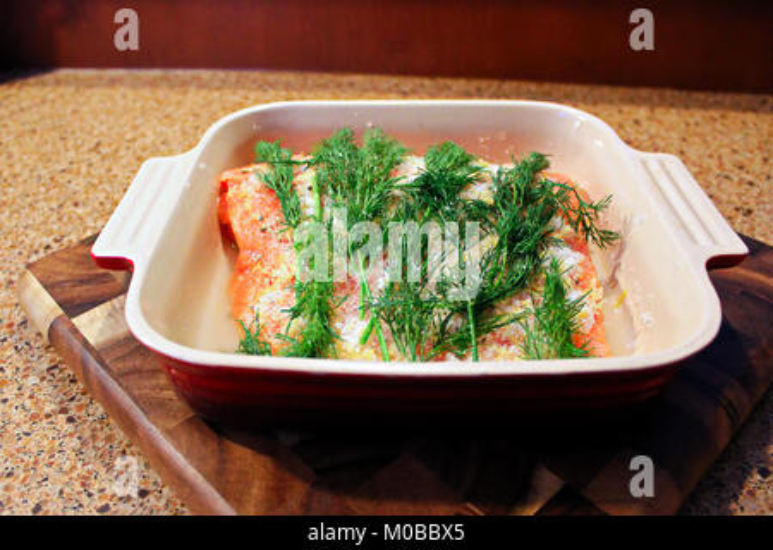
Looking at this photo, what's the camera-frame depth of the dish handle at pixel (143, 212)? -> 398 mm
